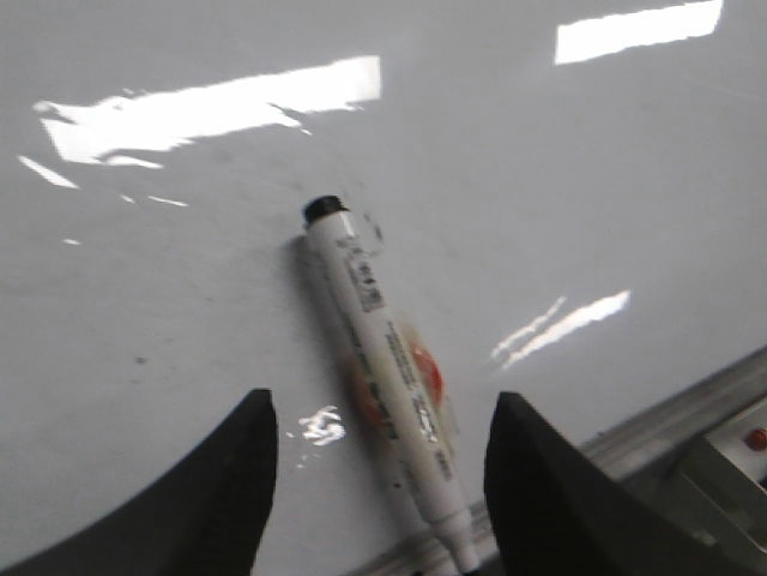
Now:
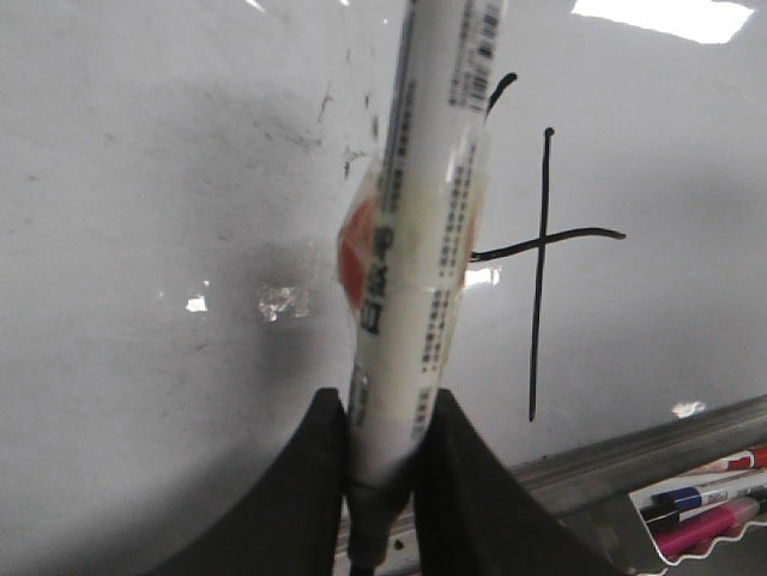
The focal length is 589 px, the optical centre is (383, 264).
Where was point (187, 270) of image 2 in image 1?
[282, 370]
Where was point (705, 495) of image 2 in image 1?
out of view
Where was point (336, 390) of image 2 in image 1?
on the gripper
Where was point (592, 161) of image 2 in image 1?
[553, 195]
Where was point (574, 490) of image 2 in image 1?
[642, 457]
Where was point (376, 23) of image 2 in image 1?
[355, 163]
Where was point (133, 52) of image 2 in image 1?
[208, 241]
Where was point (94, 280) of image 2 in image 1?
[225, 395]
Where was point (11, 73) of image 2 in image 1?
[142, 281]
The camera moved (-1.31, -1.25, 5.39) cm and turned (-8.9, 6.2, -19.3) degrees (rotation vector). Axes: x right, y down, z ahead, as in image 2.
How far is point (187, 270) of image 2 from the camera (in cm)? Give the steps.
Same point in image 1: (282, 370)
Lens distortion: small
With the camera's turn undone = (282, 370) rotated by (8.9, -6.2, 19.3) degrees = (203, 230)
Parallax in y = 230 - 270 = -40 px
Pixels from centre = 230 - 264 = -34 px
Depth = (focal length * move down - pixels from centre * move ahead) / parallax = (589 * (-1.25) - (-34) * 5.39) / (-40) = (-736.25 - (-183.26)) / (-40) = -552.99 / (-40) = 13.8 cm
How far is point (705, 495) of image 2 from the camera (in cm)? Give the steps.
Same point in image 1: out of view, so can't triangulate
Depth by eye: about 45.0 cm
